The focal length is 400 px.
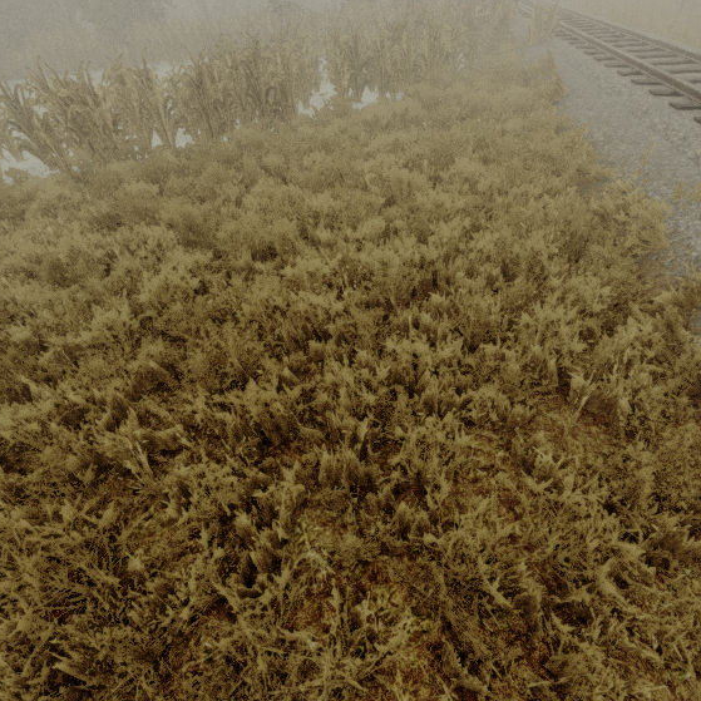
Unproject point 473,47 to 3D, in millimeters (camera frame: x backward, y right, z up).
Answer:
(-12255, 3867, 9553)

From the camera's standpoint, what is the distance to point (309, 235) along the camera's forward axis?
5.67 meters

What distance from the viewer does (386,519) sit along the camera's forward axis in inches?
115

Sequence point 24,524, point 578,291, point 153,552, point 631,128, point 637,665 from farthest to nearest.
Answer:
1. point 631,128
2. point 578,291
3. point 153,552
4. point 24,524
5. point 637,665

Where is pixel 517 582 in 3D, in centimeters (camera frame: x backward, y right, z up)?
(-243, 100, -139)

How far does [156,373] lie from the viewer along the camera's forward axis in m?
4.02

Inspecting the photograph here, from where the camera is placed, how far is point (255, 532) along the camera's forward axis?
9.06ft

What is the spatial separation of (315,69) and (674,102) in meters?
9.45

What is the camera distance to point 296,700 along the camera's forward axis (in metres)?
2.27

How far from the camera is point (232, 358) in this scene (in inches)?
143

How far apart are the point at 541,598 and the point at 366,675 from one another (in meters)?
1.04

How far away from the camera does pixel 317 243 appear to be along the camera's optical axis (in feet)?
18.3

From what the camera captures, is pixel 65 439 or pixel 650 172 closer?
pixel 65 439

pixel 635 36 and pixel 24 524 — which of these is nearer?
pixel 24 524

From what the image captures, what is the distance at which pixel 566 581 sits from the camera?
2.42 meters

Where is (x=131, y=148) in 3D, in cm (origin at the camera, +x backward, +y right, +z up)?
(-825, -450, 415)

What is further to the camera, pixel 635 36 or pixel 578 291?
pixel 635 36

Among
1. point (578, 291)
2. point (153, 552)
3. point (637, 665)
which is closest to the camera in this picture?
point (637, 665)

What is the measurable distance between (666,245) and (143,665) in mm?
5956

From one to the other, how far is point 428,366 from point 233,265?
3.01 m

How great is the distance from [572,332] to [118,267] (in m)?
5.08

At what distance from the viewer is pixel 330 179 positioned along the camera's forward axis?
6.80m

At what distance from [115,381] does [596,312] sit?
4592 millimetres
